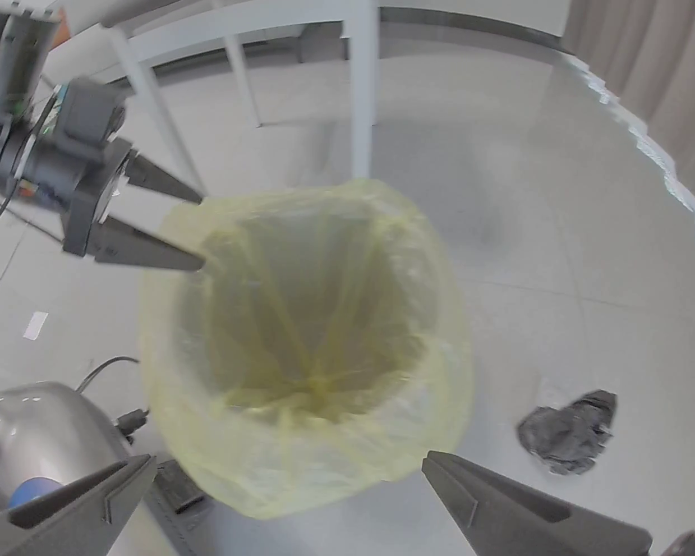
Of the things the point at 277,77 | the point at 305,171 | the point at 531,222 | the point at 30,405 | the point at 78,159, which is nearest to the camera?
the point at 78,159

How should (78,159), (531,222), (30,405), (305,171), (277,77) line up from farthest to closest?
(277,77) > (305,171) > (531,222) > (30,405) > (78,159)

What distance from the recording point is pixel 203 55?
1.261 m

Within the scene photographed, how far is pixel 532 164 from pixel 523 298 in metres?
0.428

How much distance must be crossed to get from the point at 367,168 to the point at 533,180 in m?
0.471

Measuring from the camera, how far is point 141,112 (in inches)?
40.22

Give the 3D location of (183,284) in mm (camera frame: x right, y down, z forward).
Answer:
(-133, 3, 213)

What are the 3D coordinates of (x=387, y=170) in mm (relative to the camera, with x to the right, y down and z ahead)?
(96, -248, 672)

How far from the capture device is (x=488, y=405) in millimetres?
400

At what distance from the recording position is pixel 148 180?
212mm

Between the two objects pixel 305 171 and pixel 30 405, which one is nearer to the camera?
pixel 30 405

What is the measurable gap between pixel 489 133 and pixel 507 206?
0.303 m

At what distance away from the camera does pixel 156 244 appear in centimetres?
15.4

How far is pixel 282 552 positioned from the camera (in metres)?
0.282

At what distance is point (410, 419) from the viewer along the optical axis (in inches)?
6.93

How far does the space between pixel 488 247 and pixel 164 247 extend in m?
0.553

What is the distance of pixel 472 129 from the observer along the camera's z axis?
78.0 centimetres

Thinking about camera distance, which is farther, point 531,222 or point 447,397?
point 531,222

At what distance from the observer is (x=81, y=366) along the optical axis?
0.410 meters

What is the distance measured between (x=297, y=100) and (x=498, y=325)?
890 mm

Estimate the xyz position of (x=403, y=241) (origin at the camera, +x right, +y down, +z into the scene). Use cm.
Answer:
(4.7, -3.1, 24.8)

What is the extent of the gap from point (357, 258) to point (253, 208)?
11.2 centimetres

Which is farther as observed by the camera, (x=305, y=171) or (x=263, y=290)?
(x=305, y=171)
